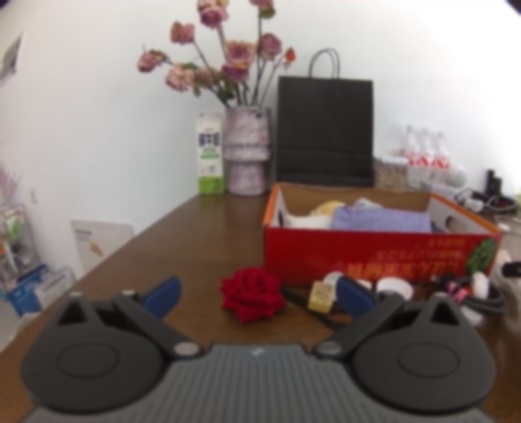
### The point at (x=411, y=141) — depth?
608 millimetres

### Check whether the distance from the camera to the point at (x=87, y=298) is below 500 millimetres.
Yep

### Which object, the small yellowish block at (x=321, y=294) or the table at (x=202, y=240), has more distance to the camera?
The table

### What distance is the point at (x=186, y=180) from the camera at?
800 millimetres

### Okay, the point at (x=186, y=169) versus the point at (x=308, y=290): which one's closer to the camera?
The point at (x=308, y=290)

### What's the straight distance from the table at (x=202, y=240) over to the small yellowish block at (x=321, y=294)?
230 millimetres

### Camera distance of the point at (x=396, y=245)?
225 millimetres

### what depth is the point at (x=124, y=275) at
277 millimetres

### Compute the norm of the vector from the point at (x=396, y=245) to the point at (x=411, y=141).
565 millimetres

